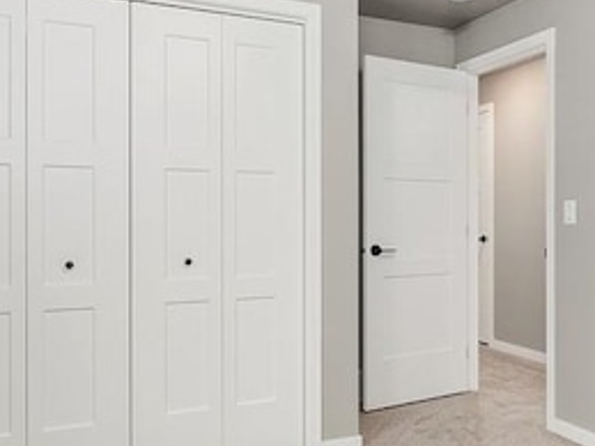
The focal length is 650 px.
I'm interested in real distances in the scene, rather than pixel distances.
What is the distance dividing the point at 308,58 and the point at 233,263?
104 cm

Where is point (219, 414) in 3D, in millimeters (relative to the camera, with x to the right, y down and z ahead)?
(-339, 876, 3010)

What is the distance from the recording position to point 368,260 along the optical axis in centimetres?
379

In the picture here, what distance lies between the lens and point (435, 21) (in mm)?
4194

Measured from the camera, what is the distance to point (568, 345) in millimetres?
3275

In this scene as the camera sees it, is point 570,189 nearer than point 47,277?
No

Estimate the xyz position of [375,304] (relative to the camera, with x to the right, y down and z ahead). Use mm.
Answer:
(479, 482, 3796)

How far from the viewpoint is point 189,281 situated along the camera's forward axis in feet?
9.74

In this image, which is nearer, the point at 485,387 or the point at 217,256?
the point at 217,256

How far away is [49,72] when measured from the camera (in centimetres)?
273

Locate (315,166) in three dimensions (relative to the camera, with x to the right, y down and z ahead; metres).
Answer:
(0.10, -0.27, 3.10)

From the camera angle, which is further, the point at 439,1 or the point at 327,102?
the point at 439,1

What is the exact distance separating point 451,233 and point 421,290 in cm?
42

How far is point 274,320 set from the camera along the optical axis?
3122 millimetres

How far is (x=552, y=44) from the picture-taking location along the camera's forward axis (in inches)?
133

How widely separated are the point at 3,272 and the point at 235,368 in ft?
3.46

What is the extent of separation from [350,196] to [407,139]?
2.98 ft

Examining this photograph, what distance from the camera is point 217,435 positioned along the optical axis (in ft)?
9.85

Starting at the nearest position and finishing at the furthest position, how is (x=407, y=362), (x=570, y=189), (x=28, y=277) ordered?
1. (x=28, y=277)
2. (x=570, y=189)
3. (x=407, y=362)

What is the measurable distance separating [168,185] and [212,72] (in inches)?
21.5

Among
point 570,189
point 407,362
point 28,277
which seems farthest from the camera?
point 407,362

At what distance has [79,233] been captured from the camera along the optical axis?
2.79 metres

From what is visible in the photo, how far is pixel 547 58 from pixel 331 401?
7.07ft
